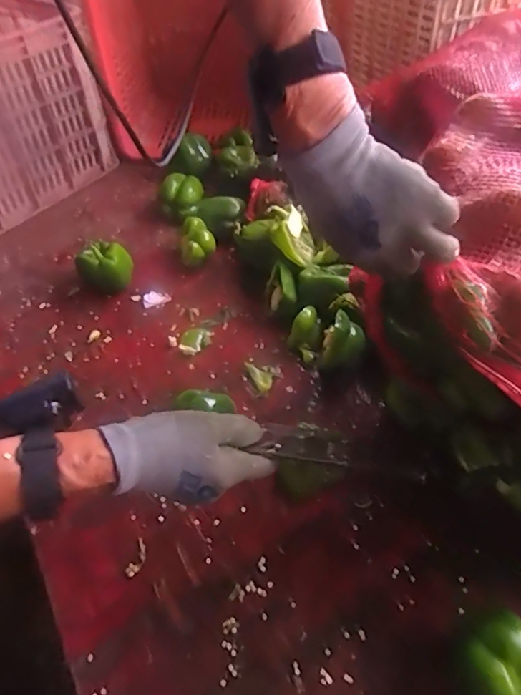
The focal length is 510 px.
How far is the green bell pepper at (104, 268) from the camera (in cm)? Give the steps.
Opposite edges: (75, 266), (133, 266)
True size: about 8.6 cm
Size in pixels = 133 - 75 = 58 px
Distance = focal length * true size / size in pixels = 510 * 8.6 / 58 = 75.6 cm
